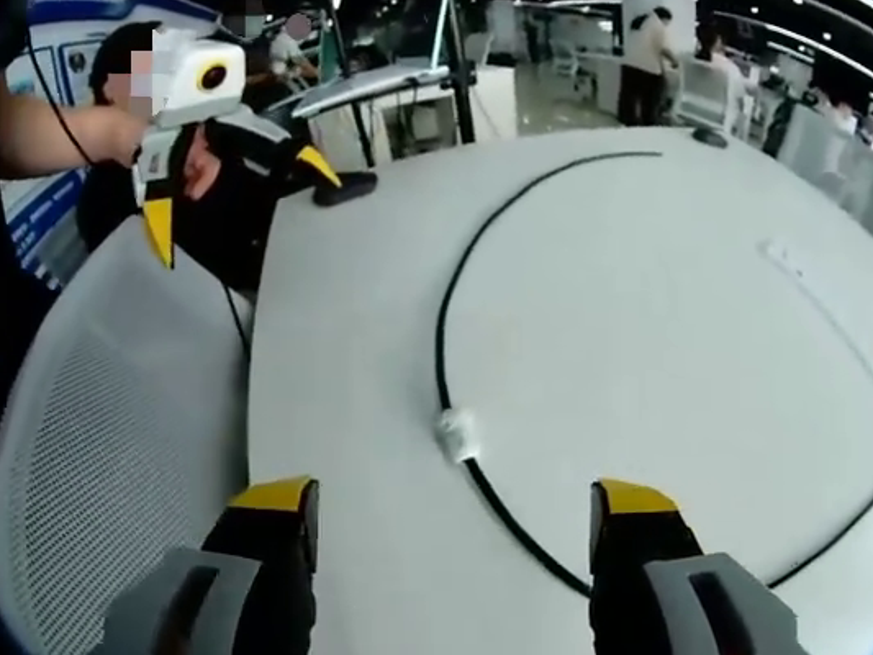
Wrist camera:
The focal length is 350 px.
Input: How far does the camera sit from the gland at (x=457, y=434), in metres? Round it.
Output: 0.19
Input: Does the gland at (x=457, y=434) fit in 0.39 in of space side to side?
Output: No.
